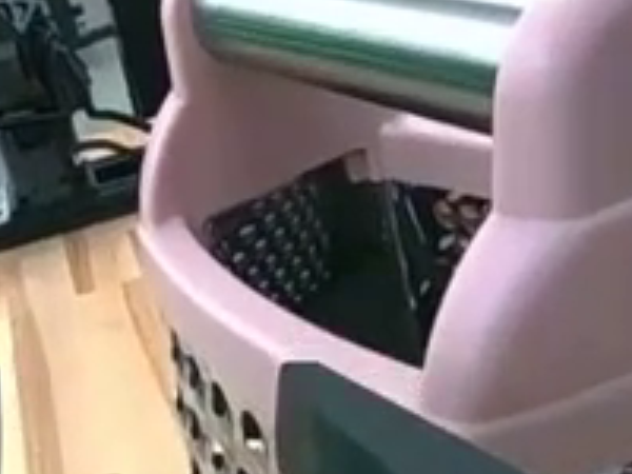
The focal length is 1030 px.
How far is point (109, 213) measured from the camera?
0.721 metres

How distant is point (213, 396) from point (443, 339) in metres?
0.073

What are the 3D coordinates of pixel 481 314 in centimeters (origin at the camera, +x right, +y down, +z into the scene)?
(2.1, 1.0, 14.9)

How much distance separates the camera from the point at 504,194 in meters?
0.152

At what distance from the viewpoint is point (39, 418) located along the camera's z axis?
518 mm

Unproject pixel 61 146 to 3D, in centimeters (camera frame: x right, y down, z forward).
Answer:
(-18.0, -6.4, 71.3)

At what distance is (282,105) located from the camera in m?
0.229

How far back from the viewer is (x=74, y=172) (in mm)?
719

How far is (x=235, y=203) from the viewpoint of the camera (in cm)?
22.9

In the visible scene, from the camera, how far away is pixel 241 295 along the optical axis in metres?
0.194

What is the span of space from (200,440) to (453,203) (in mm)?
79

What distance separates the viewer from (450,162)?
235 mm

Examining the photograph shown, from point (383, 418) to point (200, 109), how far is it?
0.135 m

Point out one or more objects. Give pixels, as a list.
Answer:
- pink-topped grater (456, 276)

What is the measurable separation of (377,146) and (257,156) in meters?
0.031

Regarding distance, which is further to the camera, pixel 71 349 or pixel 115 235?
pixel 115 235
